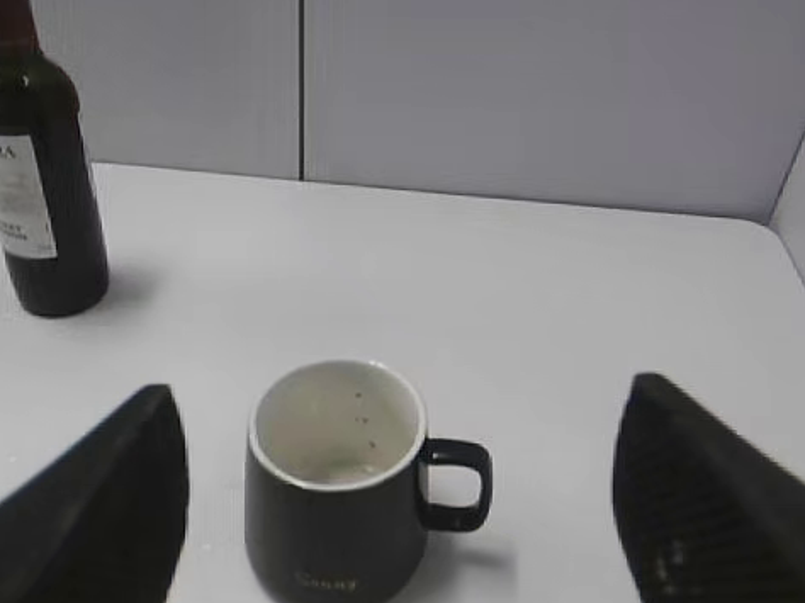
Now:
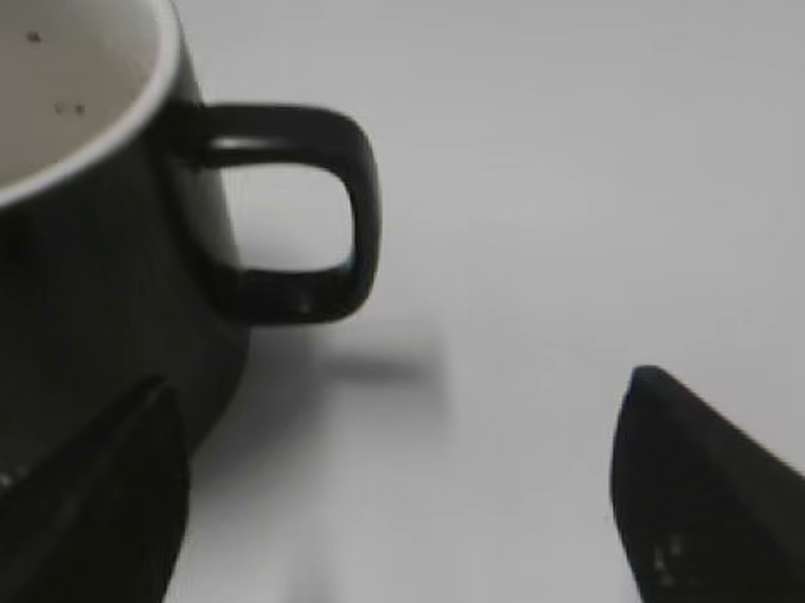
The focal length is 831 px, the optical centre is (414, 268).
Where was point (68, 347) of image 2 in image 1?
[379, 531]
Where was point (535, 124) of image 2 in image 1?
[574, 432]
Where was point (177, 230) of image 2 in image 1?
[416, 489]
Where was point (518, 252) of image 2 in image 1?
[558, 504]
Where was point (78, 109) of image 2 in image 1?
[364, 425]
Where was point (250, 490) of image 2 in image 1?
out of view
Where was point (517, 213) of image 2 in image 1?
[559, 482]
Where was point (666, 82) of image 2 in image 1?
hidden
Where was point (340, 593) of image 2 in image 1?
out of view
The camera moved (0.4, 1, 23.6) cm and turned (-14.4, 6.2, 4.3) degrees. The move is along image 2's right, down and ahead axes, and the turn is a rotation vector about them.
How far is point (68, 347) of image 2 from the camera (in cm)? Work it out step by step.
Same point in image 1: (379, 531)
Lens distortion: small
Without the rotation = (379, 531) rotated by (14.4, -6.2, -4.3) degrees = (303, 320)
Parallax in x = 303 - 68 = 235 px
Pixels from centre = 303 - 414 = -111 px
Depth = (focal length × move right - pixels from centre × move ahead) / parallax = (831 × 0.4 - (-111) × 23.6) / 235 = (332.4 - (-2619.6)) / 235 = 2952 / 235 = 12.6 cm
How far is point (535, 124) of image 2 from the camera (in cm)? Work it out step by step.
Same point in image 1: (574, 432)
Lens distortion: small
Without the rotation = (574, 432) rotated by (14.4, -6.2, -4.3) degrees = (484, 211)
Parallax in y = 211 - 124 = 87 px
Pixels from centre = 211 - 268 = -57 px
Depth = (focal length × move down - pixels from centre × move ahead) / parallax = (831 × 1 - (-57) × 23.6) / 87 = (831 - (-1345.2)) / 87 = 2176.2 / 87 = 25.0 cm
